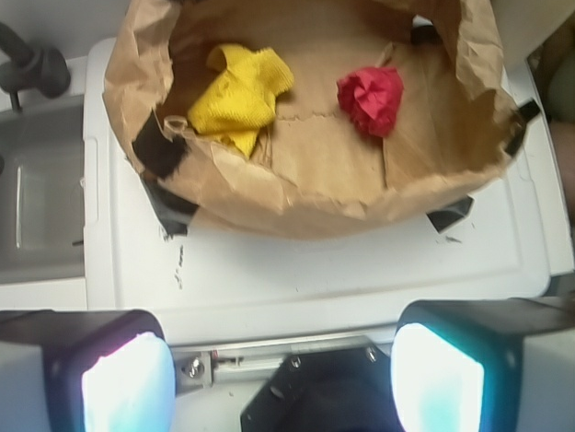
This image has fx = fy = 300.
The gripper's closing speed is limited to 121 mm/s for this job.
Depth of the fuzzy yellow cloth at 239,89 from the viewer? Give it in cm. Digits only.
24

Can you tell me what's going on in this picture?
A robot gripper's two glowing fingertips are in front of an open brown paper container, held with black tape on a white surface, with a crumpled yellow cloth and a crumpled red item inside.

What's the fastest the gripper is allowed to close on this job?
The gripper may close at up to 121 mm/s.

Estimate the camera's range to point 546,182. Give it in cm. Digits only.
28

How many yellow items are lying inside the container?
There is one yellow item inside it.

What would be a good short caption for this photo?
Crumpled items in a brown paper bag

So which is further, point 229,132 or point 172,13?
point 229,132

